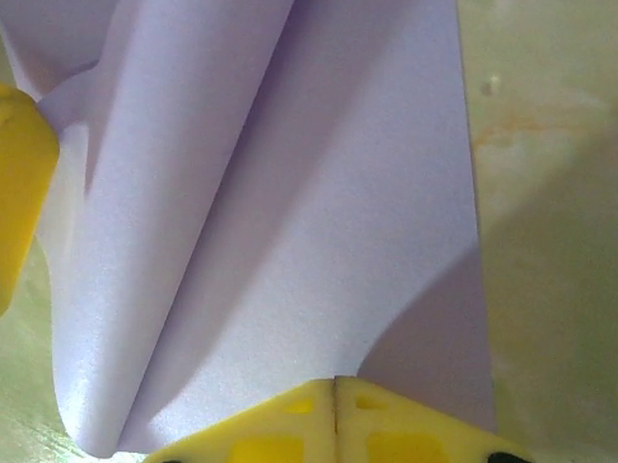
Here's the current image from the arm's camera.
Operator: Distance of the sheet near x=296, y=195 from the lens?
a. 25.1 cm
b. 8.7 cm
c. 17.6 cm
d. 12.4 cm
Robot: b. 8.7 cm
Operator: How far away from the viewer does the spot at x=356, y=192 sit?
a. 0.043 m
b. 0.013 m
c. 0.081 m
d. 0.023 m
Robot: c. 0.081 m
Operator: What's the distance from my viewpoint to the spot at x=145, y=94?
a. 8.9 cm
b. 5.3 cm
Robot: a. 8.9 cm
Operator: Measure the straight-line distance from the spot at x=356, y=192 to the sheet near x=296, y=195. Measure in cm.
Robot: 1.1 cm
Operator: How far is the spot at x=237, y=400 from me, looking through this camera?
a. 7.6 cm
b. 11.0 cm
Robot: b. 11.0 cm
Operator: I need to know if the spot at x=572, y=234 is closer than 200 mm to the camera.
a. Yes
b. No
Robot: a. Yes
